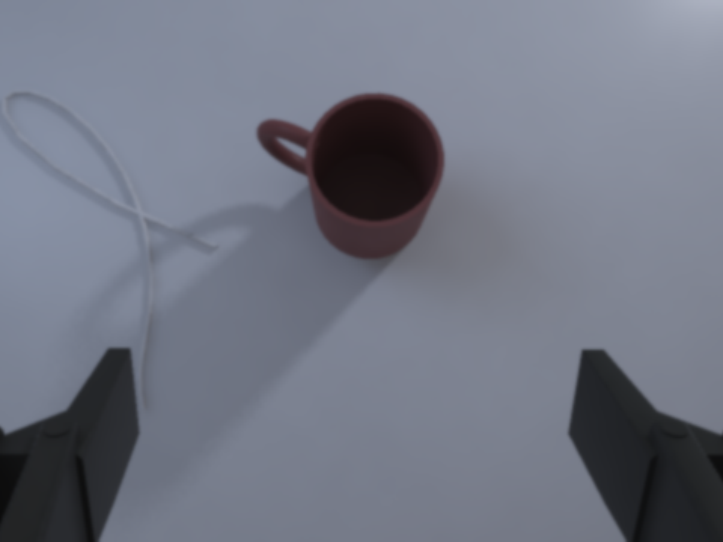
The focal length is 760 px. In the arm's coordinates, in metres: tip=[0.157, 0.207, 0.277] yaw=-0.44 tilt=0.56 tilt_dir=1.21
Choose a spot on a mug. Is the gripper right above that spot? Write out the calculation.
Mug: at (365, 170)
Spot straight below the gripper: (351, 390)
Error right in the image ≈ 0.008 m
Error up in the image ≈ 0.138 m
Image right, in the arm's axes = (cos(yaw), sin(yaw)) = (cos(-0.44), sin(-0.44)) = (0.905, -0.426)
Image up, in the arm's axes = (-sin(yaw), cos(yaw)) = (0.426, 0.905)
Move = error right × image right + error up × image up = 0.008 × (0.905, -0.426) + 0.138 × (0.426, 0.905) = (0.066, 0.121) m
New position = tip + move = (0.157, 0.207) + (0.066, 0.121) = (0.223, 0.328) m
Length of the move = √(0.066² + 0.121²) = 0.138 m
Lined up (within 0.02 m)? 0.138 ≥ 0.02, so no
